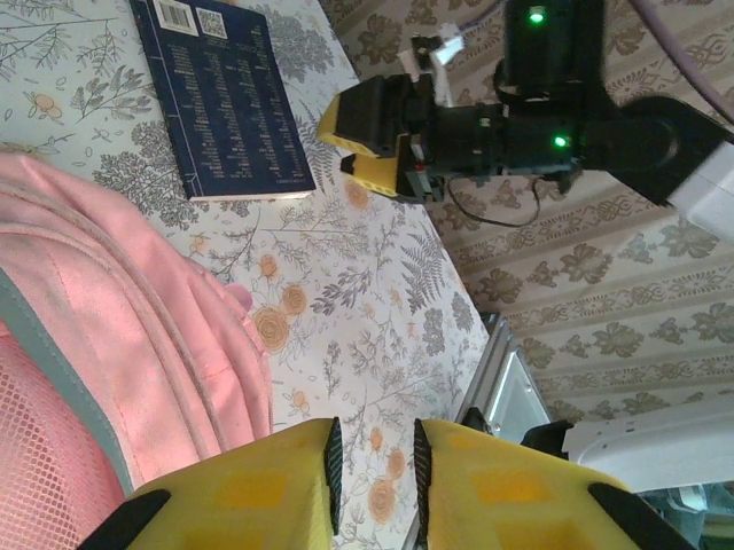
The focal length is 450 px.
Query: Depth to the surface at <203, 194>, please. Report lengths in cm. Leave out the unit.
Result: 35.3
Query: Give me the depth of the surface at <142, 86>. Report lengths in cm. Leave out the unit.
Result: 34.5
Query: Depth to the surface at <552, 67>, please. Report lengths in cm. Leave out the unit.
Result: 27.6
